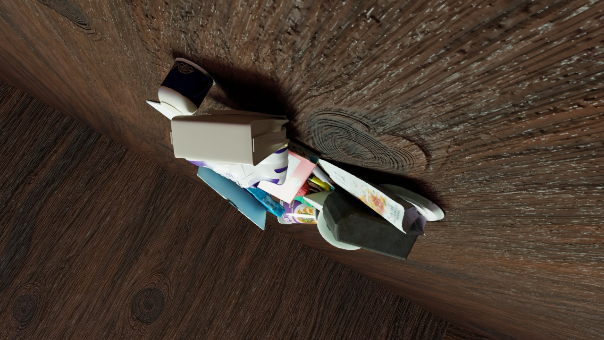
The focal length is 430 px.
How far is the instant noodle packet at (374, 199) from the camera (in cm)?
93.7
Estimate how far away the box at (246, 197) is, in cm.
109.9
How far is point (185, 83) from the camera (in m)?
0.784
